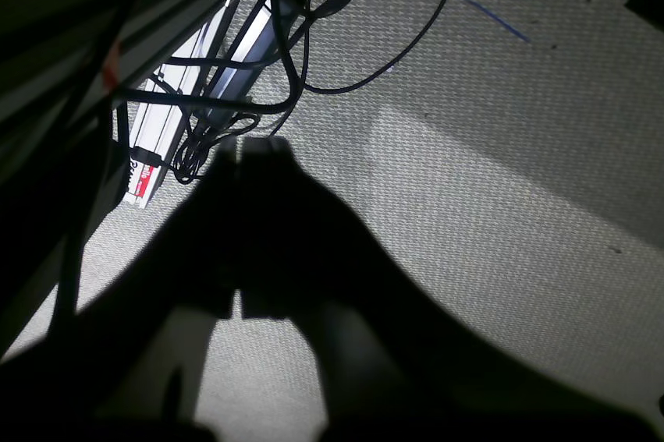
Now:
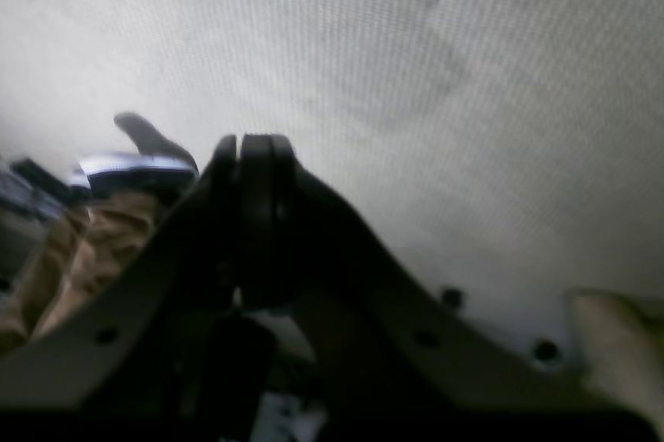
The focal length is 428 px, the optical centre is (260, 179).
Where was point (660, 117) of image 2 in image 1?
[548, 283]
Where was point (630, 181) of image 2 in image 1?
[552, 336]
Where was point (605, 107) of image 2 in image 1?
[502, 281]
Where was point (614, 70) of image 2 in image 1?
[495, 254]
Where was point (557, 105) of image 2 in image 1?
[464, 283]
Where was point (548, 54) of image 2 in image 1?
[440, 248]
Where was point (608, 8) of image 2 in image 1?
[470, 214]
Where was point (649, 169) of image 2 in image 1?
[562, 325]
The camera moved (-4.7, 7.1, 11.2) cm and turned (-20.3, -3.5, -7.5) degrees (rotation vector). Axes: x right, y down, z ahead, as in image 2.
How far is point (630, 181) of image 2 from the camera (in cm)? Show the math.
Same point in image 1: (552, 336)
Lens distortion: small
With the camera's turn undone = (552, 336) rotated by (20.3, 3.5, 7.5) degrees = (554, 218)
Shift in x = 554 − 630 = -76 px
Pixels from centre = 554 − 260 = 294 px
Depth = (focal length × move right − pixels from centre × move ahead) / shift = (428 × (-4.7) − 294 × 11.2) / (-76) = (-2011.6 − 3292.8) / (-76) = -5304.4 / (-76) = 69.8 cm
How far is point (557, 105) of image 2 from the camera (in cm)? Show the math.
Same point in image 1: (464, 283)
Lens distortion: small
With the camera's turn undone = (464, 283) rotated by (20.3, 3.5, 7.5) degrees = (484, 158)
Shift in x = 484 − 557 = -73 px
Pixels from centre = 484 − 260 = 224 px
Depth = (focal length × move right − pixels from centre × move ahead) / shift = (428 × (-4.7) − 224 × 11.2) / (-73) = (-2011.6 − 2508.8) / (-73) = -4520.4 / (-73) = 61.9 cm
